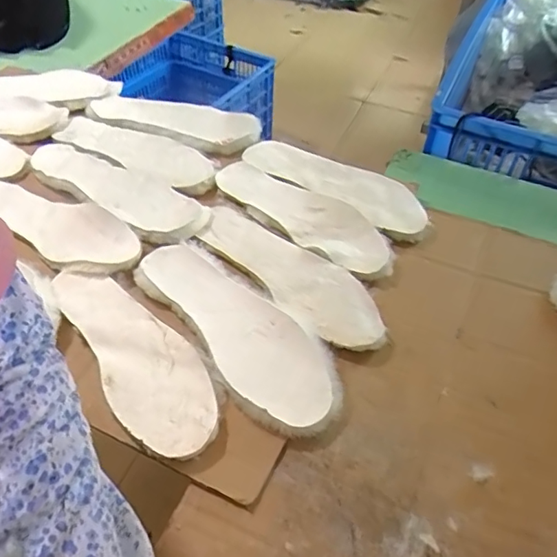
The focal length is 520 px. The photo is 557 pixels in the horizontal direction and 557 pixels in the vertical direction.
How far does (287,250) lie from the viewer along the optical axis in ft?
2.070

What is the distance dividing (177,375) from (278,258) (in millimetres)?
185

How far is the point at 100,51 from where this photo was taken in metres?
1.059

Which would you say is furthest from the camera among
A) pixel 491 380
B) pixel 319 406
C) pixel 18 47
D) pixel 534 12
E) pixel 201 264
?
pixel 534 12

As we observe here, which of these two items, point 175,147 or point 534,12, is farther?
point 534,12

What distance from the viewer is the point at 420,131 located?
6.798 feet

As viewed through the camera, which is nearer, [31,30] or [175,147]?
[175,147]

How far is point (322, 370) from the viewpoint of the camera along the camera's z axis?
520mm

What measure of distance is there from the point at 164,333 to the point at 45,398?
8.96 inches

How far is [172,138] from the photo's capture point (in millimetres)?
792

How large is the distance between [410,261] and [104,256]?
0.373 m

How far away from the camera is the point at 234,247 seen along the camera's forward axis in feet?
2.088

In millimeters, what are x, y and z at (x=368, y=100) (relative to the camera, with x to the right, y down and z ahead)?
(407, -803, 2345)

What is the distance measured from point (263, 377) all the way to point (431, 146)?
549 millimetres

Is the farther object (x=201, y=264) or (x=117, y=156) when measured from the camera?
(x=117, y=156)

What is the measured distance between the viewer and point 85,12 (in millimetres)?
1159

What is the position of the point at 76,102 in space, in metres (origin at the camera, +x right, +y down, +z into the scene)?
(-0.327, -0.284, 0.843)

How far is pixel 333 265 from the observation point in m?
0.622

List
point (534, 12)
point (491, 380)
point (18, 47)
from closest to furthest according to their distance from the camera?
point (491, 380) → point (18, 47) → point (534, 12)

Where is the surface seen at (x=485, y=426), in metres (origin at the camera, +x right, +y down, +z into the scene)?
(0.202, 0.145, 0.508)

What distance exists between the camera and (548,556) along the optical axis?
1.399ft

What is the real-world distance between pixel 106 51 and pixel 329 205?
66.7 centimetres

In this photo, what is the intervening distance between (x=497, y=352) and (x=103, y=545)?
1.457 ft
